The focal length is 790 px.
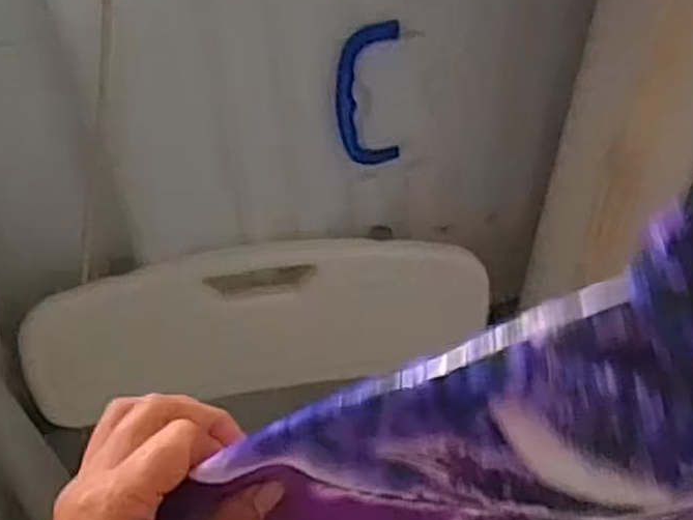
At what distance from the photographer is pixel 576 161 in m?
0.63

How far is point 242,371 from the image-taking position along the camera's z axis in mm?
743

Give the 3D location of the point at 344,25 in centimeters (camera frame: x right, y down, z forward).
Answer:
(-0.2, -17.9, 60.1)

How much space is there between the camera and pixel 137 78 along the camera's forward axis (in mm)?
556

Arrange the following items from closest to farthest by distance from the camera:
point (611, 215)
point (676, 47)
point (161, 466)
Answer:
point (161, 466) → point (676, 47) → point (611, 215)

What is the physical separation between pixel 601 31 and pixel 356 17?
178 mm

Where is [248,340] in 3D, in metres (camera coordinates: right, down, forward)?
(-0.093, 0.076, 0.741)

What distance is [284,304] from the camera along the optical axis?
74.2 cm

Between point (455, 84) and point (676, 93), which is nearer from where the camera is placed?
point (676, 93)

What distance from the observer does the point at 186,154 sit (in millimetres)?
635

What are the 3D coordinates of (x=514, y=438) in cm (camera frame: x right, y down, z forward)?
(4.6, 4.9, 21.7)

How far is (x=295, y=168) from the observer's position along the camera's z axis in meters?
0.68

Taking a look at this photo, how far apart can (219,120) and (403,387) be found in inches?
17.36

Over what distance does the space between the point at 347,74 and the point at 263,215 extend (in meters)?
0.15

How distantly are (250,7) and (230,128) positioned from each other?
104 millimetres

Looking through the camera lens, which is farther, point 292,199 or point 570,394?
point 292,199

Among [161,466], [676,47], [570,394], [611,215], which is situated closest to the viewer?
[570,394]

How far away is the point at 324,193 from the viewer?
70.7 centimetres

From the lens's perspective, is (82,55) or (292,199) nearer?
(82,55)

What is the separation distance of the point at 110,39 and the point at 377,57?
8.17 inches

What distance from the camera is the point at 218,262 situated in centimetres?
71.0

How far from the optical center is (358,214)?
0.73 m

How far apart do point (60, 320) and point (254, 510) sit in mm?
416
